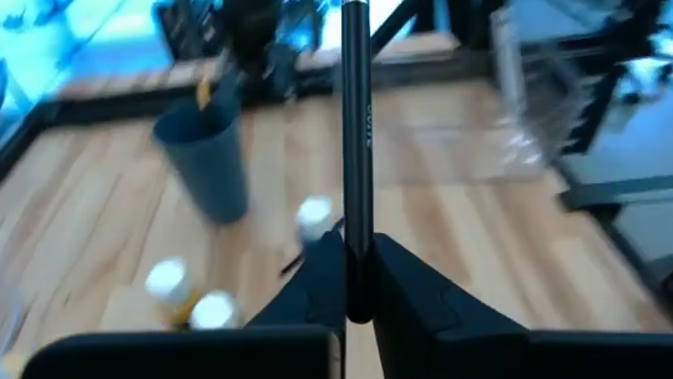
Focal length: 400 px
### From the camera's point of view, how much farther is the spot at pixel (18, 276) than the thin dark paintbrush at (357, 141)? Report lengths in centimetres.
32.6 centimetres.

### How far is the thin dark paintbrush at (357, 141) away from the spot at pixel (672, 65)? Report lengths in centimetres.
272.7 centimetres.

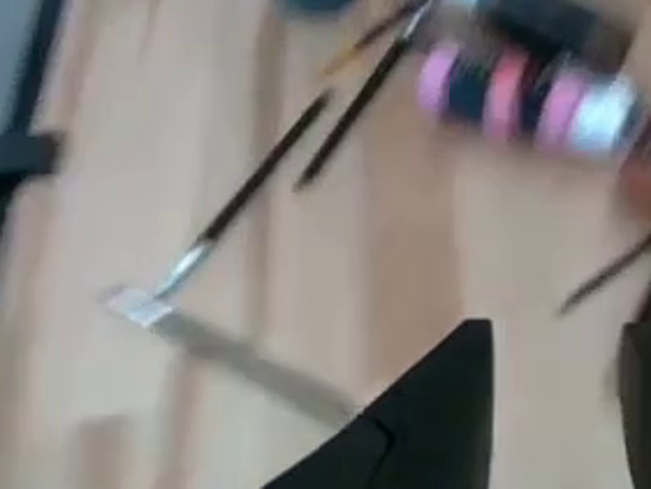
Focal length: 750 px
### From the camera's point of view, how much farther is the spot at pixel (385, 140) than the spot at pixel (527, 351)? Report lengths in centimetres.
7.1 centimetres.

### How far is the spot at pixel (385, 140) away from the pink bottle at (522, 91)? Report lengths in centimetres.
7.9 centimetres.

